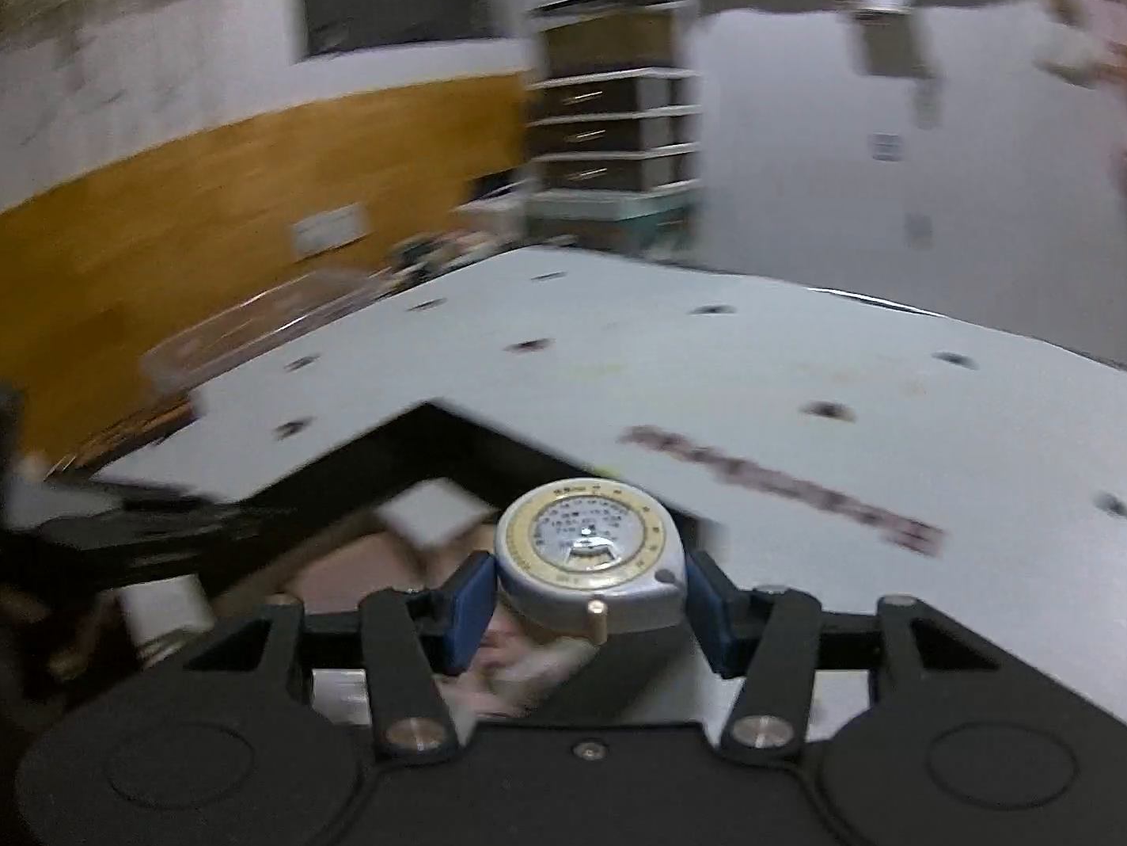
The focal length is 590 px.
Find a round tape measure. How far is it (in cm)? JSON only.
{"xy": [588, 553], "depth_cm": 12.8}
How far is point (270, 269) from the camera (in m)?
1.152
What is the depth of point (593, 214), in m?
1.253
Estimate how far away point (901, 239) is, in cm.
110.8
